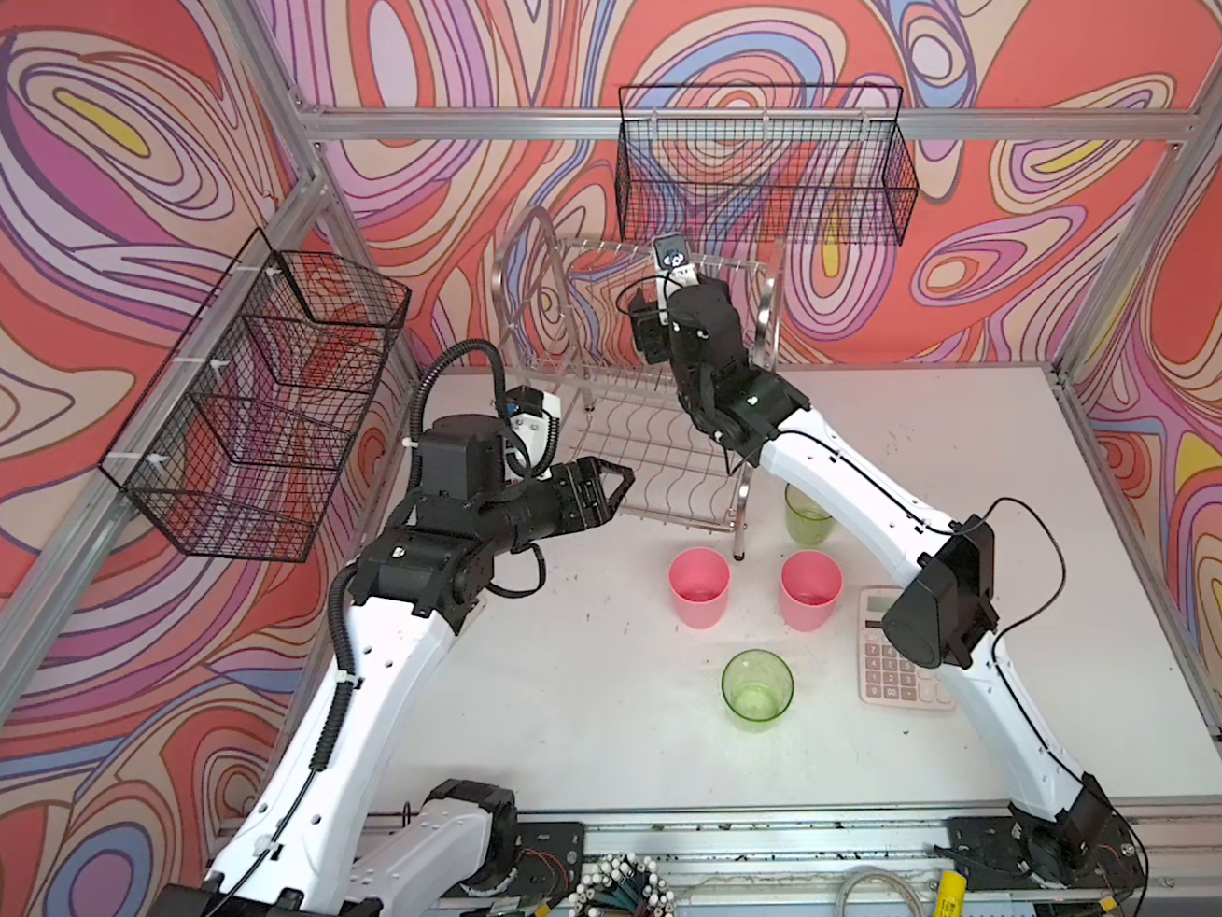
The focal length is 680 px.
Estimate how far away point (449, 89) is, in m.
0.907
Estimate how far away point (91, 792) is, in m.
0.610
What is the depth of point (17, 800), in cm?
54.7
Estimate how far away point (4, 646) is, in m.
0.519
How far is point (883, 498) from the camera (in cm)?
60.3
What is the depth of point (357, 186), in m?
0.998
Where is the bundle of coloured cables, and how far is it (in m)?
(622, 895), 0.601 m
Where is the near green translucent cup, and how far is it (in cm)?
(758, 683), 86.0 cm
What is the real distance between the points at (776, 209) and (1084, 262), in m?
0.526
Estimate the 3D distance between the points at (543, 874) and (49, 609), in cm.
51.5
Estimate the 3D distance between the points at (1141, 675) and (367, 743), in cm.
91.6
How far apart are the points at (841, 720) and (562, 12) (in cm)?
94.3
